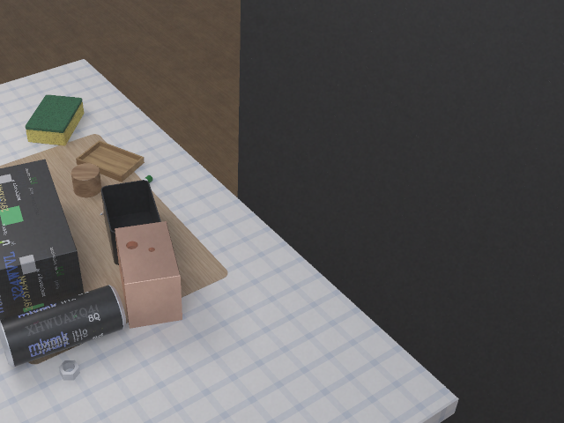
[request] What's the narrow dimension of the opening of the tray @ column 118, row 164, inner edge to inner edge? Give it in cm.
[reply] 5
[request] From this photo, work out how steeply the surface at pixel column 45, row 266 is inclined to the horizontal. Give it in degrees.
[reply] 90
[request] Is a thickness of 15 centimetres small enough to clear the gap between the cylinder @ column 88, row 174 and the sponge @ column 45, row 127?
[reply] nope
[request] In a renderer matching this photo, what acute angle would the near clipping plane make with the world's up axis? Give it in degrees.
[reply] 40
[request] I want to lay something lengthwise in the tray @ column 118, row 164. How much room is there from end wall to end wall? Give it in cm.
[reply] 8
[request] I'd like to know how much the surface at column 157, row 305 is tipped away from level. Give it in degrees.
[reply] 90
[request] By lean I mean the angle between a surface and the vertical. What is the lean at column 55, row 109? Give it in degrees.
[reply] 90
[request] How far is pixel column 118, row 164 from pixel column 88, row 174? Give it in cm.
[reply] 8
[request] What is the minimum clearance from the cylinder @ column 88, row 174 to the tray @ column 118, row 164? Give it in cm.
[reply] 2
